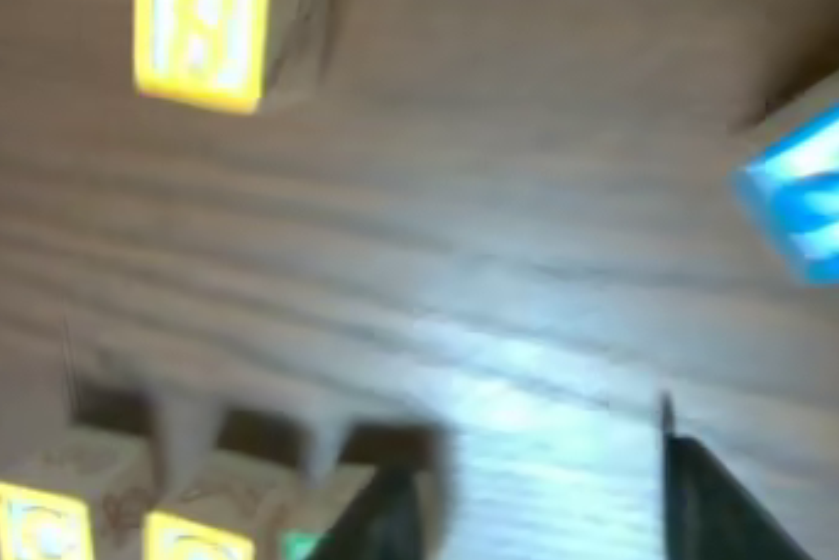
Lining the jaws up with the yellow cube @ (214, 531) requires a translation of 8 cm to the left and 9 cm down.
